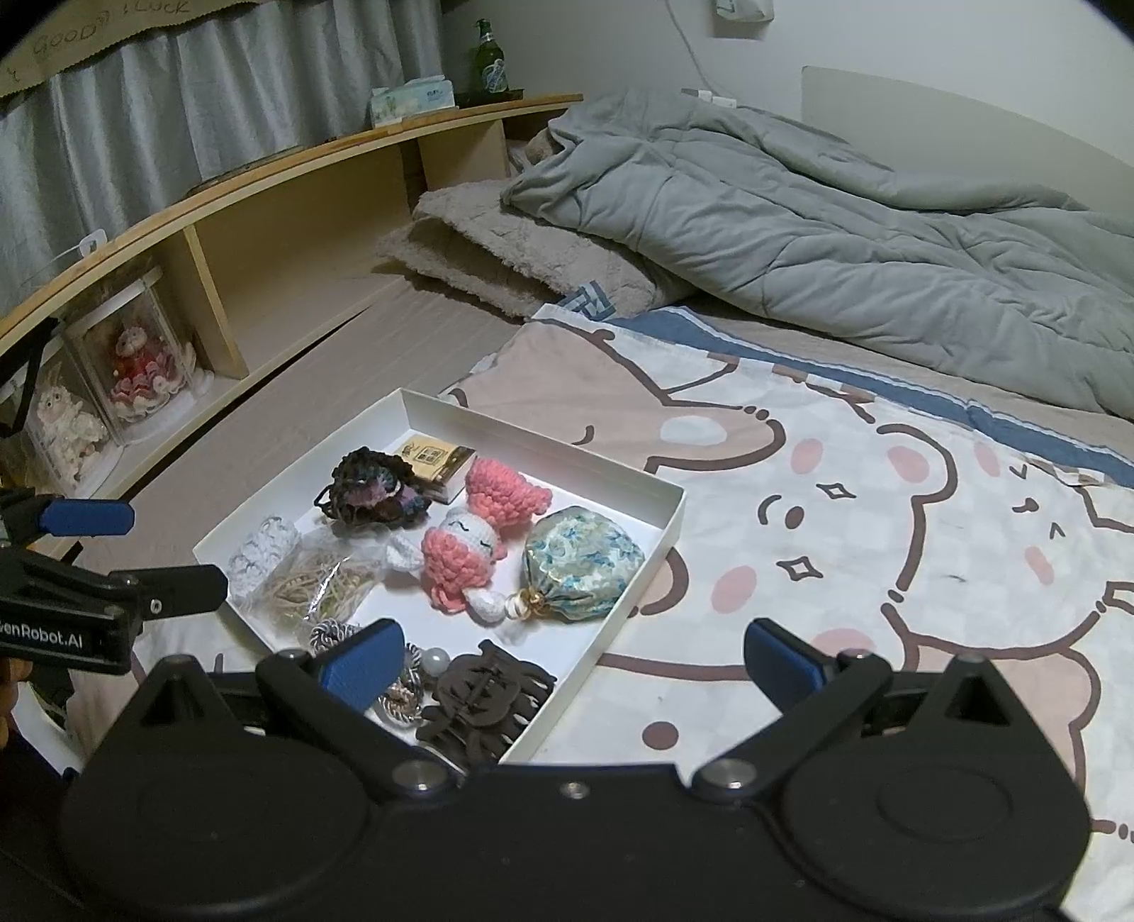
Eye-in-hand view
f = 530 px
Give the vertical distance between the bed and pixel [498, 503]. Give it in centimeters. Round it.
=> 5 centimeters.
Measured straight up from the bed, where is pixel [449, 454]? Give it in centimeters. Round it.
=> 3 centimeters.
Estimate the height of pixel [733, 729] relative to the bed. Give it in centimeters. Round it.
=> 0 centimeters.
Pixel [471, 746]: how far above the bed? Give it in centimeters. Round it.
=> 4 centimeters.
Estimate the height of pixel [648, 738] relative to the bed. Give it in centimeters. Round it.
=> 0 centimeters.
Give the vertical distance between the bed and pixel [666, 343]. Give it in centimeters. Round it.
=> 2 centimeters.
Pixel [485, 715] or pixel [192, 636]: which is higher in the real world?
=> Pixel [485, 715].
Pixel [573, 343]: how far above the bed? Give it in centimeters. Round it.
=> 2 centimeters.
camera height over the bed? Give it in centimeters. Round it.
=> 31 centimeters.
